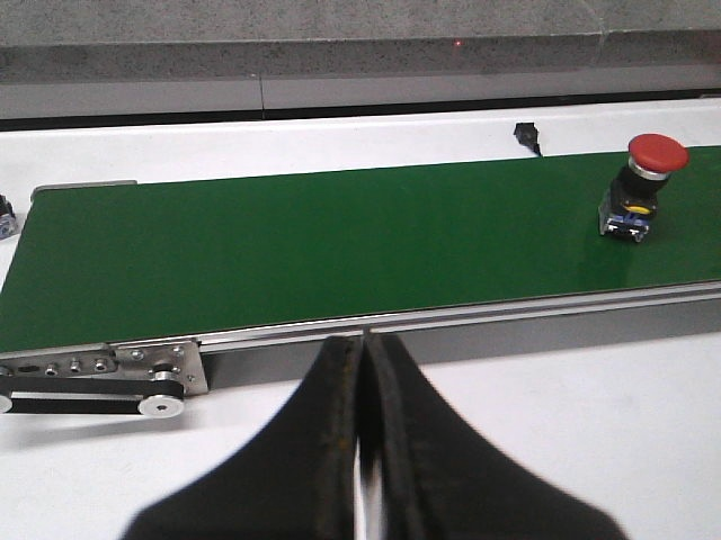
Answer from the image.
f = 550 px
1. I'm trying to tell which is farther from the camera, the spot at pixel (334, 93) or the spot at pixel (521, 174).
The spot at pixel (334, 93).
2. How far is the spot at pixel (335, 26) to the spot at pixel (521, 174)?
About 10.2 inches.
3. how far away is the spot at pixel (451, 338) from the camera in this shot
About 17.3 inches.
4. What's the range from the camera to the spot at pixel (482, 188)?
About 17.9 inches.
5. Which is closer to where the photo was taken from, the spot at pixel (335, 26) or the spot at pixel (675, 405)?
The spot at pixel (675, 405).
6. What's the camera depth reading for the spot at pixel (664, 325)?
About 17.7 inches.
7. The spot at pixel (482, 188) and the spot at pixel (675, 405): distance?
About 8.4 inches.
